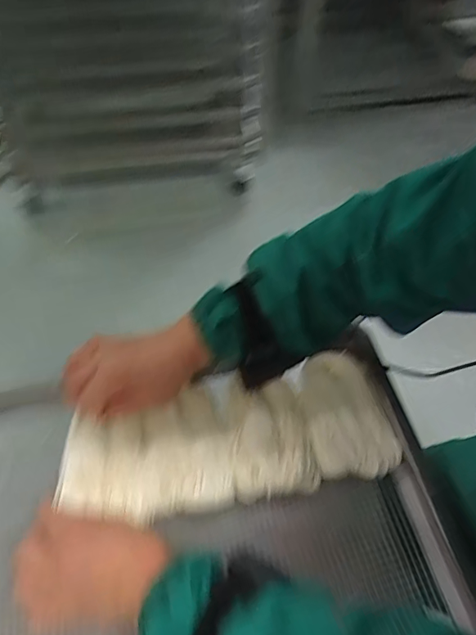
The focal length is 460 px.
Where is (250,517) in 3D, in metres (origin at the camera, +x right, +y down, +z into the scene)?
(0.012, 0.193, 0.444)

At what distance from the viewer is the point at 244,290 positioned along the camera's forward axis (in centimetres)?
46.0

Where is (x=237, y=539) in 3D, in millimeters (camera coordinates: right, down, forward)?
(0, 211, 437)

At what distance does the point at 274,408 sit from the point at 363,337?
149 millimetres

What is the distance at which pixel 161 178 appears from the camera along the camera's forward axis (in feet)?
6.274

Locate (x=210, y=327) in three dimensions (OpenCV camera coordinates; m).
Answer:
(-0.027, 0.010, 0.449)

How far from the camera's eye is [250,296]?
1.483 ft

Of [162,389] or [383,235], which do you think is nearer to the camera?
[383,235]

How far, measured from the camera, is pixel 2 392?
1.578 ft

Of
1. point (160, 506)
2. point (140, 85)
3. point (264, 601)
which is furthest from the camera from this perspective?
point (140, 85)

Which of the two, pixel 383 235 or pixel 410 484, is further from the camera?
pixel 410 484

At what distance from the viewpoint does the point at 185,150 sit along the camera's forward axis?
166.9 centimetres

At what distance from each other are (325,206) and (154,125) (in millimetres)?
935

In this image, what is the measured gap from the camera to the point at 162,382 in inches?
18.64

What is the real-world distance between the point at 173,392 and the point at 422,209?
0.959ft

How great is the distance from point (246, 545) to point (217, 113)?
1.476 m

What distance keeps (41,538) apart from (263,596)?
19.6cm

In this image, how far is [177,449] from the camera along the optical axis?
0.467 meters

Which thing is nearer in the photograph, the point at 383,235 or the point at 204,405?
the point at 383,235

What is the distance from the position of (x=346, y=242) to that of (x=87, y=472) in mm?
328

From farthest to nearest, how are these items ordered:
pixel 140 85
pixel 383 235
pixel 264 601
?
pixel 140 85 → pixel 383 235 → pixel 264 601

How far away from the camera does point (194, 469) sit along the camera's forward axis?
1.495 feet

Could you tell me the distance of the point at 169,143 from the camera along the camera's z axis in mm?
1618
